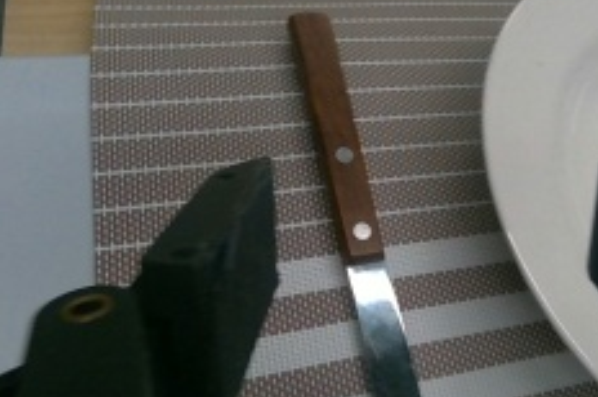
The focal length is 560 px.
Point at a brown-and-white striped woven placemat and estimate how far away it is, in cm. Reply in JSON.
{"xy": [194, 88], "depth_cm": 20.3}
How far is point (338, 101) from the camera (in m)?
0.198
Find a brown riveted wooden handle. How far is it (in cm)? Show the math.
Pixel: (308, 24)
Edges: (317, 141), (357, 131)
Span in pixels = sqrt((357 - 317)**2 + (141 - 131)**2) = 41 px
Actual span ~ 1.4 cm
Distance from the camera = focal length * actual span / span in pixels = 560 * 1.4 / 41 = 19.1 cm
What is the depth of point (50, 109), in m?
0.189
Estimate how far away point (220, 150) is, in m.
0.195
